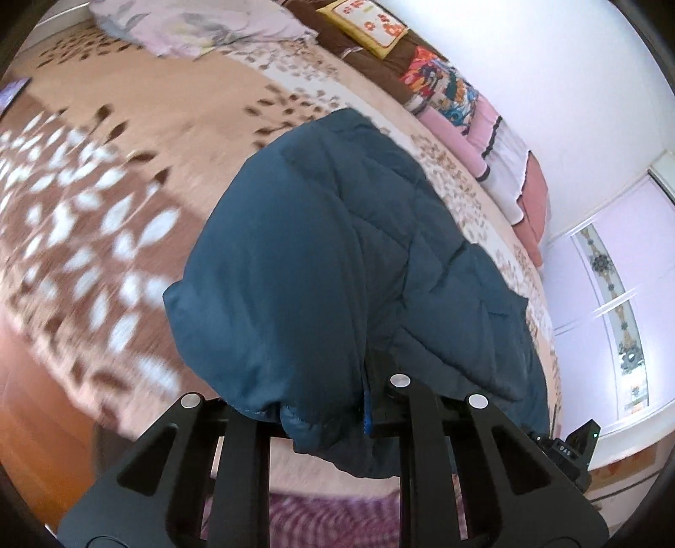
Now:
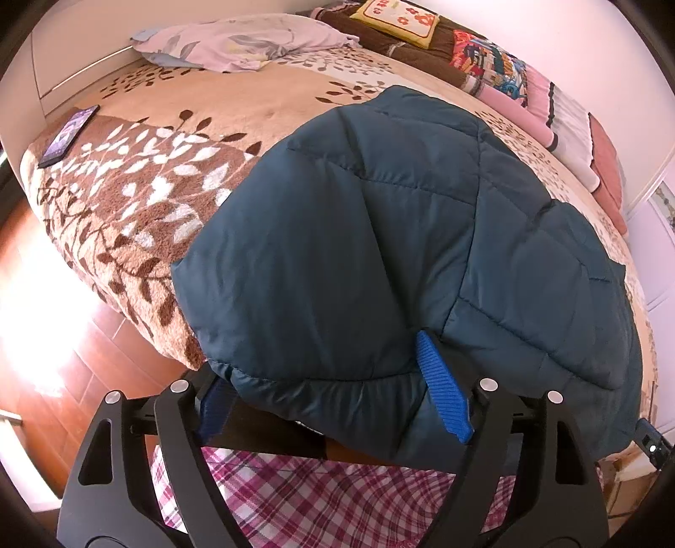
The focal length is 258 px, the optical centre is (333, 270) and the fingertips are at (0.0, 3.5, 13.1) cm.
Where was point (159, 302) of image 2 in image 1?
[70, 362]
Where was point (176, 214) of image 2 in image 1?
[75, 261]
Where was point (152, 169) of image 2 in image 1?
[55, 191]
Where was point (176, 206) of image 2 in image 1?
[76, 250]
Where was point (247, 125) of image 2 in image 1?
[160, 141]
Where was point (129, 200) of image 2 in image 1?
[32, 232]
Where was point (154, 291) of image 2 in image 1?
[63, 351]
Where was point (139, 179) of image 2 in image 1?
[43, 204]
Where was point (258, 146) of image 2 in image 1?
[165, 175]
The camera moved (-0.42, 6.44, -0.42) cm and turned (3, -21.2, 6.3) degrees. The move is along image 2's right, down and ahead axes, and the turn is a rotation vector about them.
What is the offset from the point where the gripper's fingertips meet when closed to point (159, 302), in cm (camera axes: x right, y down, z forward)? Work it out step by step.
In image 1: (70, 362)
Lens distortion: too large to triangulate
Depth: about 14.9 cm
Right of the camera: about -12.1 cm
Down from the camera: about 2.2 cm
From the fingertips = (right, down, depth) - fingertips = (-12.1, 2.2, 14.9) - (0.0, 3.5, 13.1) = (-12.1, -1.3, 1.8) cm
Between the fingers? no
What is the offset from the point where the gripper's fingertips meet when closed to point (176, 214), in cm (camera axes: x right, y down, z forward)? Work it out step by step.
In image 1: (75, 261)
Lens distortion: too large to triangulate
Depth: about 17.8 cm
Right of the camera: about -12.7 cm
Down from the camera: about -4.5 cm
From the fingertips = (right, down, depth) - fingertips = (-12.7, -4.5, 17.8) - (0.0, 3.5, 13.1) = (-12.7, -8.0, 4.7) cm
Between the fingers? no
